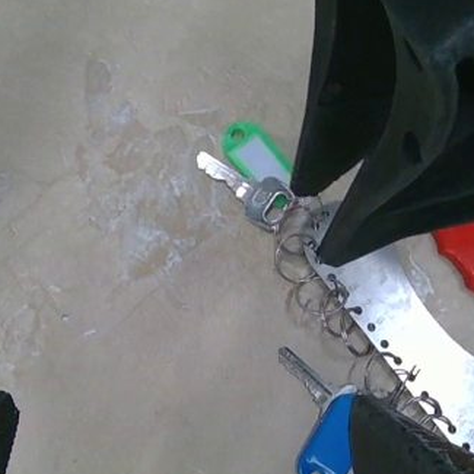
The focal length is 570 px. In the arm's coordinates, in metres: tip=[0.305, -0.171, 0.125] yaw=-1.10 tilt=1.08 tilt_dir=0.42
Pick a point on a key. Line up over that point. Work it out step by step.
Key: at (266, 199)
Going straight down, the gripper lands at: (170, 429)
Gap right in the picture ≈ 0.044 m
Gap up in the picture ≈ 0.111 m
Picture right, in the arm's axes = (cos(yaw), sin(yaw)) = (cos(-1.10), sin(-1.10)) = (0.454, -0.891)
Picture up, in the arm's axes = (-sin(yaw), cos(yaw)) = (0.891, 0.454)
Move = gap right × picture right + gap up × picture up = 0.044 × (0.454, -0.891) + 0.111 × (0.891, 0.454) = (0.119, 0.011) m
Target = tip + move = (0.305, -0.171) + (0.119, 0.011) = (0.424, -0.160) m
Length of the move = √(0.119² + 0.011²) = 0.120 m
Lined up before the move (within 0.02 m)? 0.120 ≥ 0.02, so no
